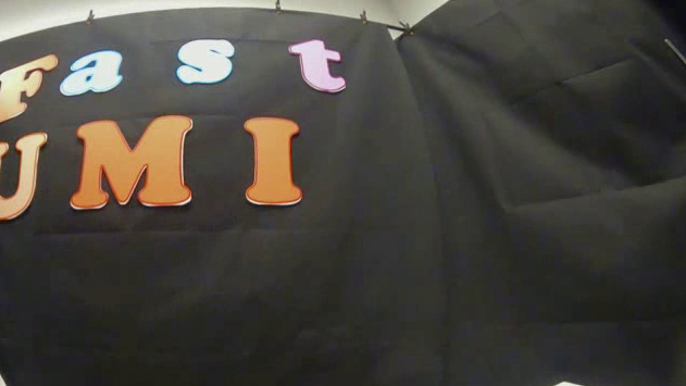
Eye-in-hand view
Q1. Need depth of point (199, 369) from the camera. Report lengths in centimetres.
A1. 90.7

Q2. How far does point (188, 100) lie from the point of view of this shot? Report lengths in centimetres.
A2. 115.4

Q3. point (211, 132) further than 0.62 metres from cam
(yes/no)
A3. Yes

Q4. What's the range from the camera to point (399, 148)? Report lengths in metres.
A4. 1.290

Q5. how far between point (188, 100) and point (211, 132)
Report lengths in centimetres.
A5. 17.6

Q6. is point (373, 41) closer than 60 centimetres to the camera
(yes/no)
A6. No

